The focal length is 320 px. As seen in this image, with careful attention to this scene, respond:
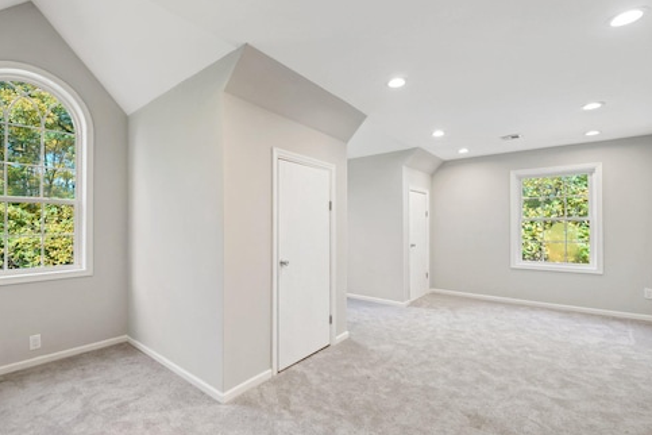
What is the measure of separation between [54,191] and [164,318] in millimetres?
1646

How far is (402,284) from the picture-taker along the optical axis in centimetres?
498

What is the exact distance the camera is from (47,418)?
6.32ft

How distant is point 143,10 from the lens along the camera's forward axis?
202 centimetres

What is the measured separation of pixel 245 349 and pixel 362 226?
131 inches

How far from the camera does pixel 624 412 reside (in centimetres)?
233

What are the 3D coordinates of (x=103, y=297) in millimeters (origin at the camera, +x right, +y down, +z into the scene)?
(-2292, 820, 3067)

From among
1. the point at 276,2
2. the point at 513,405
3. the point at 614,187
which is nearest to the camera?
the point at 276,2

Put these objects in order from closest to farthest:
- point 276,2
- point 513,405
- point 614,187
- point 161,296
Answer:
point 276,2 < point 513,405 < point 161,296 < point 614,187

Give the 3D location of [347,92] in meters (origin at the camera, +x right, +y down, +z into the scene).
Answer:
(0.17, -1.13, 2.91)

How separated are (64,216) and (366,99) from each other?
3173 millimetres

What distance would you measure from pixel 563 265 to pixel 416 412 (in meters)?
4.15

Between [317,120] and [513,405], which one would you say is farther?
[317,120]

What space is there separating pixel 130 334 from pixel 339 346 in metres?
2.22

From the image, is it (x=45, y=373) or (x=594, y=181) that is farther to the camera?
(x=594, y=181)

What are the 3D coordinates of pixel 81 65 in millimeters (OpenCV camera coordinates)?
(-2422, -1500, 2941)

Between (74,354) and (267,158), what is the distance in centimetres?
263

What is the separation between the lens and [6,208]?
2.58 metres

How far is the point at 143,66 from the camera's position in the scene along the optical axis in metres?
2.60

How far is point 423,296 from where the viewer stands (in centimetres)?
567

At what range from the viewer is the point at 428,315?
4.55m

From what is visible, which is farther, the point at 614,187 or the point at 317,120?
the point at 614,187

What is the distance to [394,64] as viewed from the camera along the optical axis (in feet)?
8.02
